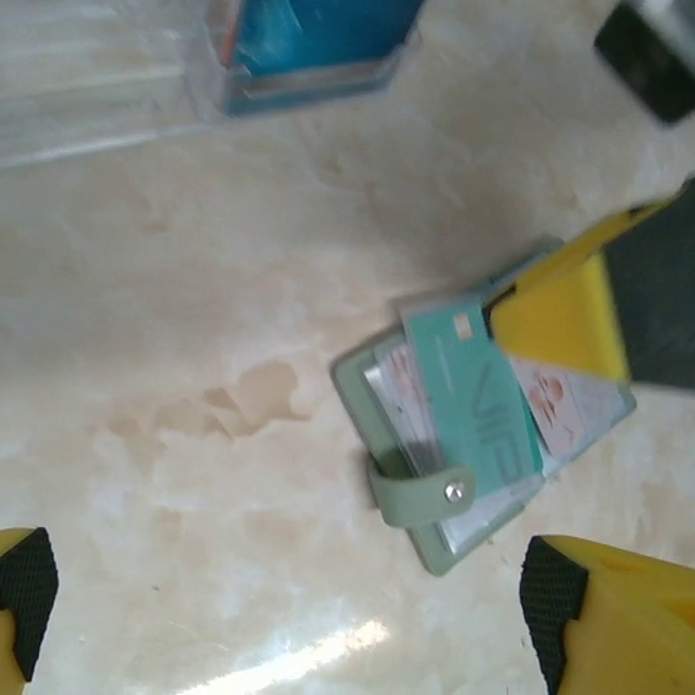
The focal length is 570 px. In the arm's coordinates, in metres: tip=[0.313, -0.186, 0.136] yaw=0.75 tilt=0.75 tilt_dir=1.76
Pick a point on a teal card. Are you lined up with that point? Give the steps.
Teal card: pixel (482, 420)
Going straight down, the gripper lands at: (134, 497)
Error right in the image ≈ 0.150 m
Error up in the image ≈ 0.029 m
Image right, in the arm's axes = (cos(yaw), sin(yaw)) = (cos(0.75), sin(0.75)) = (0.732, 0.682)
Image up, in the arm's axes = (-sin(yaw), cos(yaw)) = (-0.682, 0.732)
Move = error right × image right + error up × image up = 0.150 × (0.732, 0.682) + 0.029 × (-0.682, 0.732) = (0.090, 0.124) m
Target = tip + move = (0.313, -0.186) + (0.090, 0.124) = (0.403, -0.062) m
Distance to move = √(0.090² + 0.124²) = 0.153 m
Lined up (within 0.02 m)? 0.153 ≥ 0.02, so no
